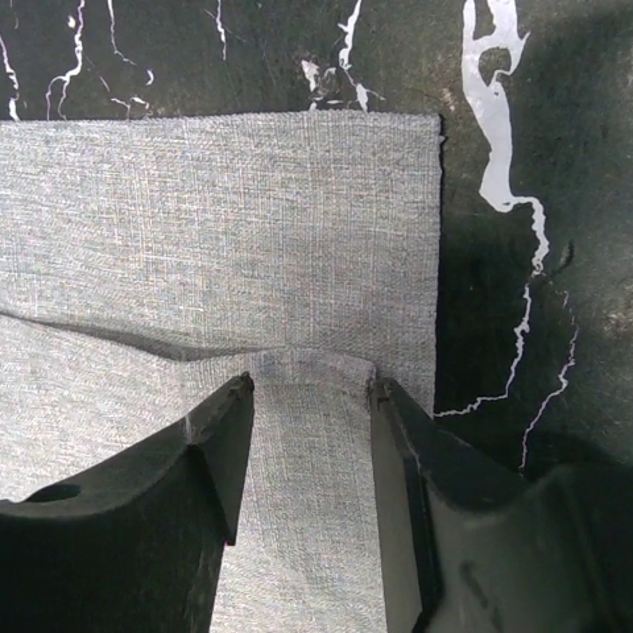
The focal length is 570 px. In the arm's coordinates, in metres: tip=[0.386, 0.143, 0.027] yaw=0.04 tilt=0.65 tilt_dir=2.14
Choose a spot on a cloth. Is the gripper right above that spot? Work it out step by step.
Cloth: at (23, 263)
Where the gripper would land: (324, 372)
Error right in the picture ≈ -0.103 m
Error up in the picture ≈ 0.024 m
Picture right, in the arm's axes = (cos(yaw), sin(yaw)) = (cos(0.04), sin(0.04)) = (0.999, 0.040)
Picture up, in the arm's axes = (-sin(yaw), cos(yaw)) = (-0.040, 0.999)
Move = error right × picture right + error up × picture up = -0.103 × (0.999, 0.040) + 0.024 × (-0.040, 0.999) = (-0.104, 0.020) m
New position = tip + move = (0.386, 0.143) + (-0.104, 0.020) = (0.282, 0.163) m
Distance to move = √((-0.104)² + 0.020²) = 0.106 m
Lined up (within 0.02 m)? 0.106 ≥ 0.02, so no
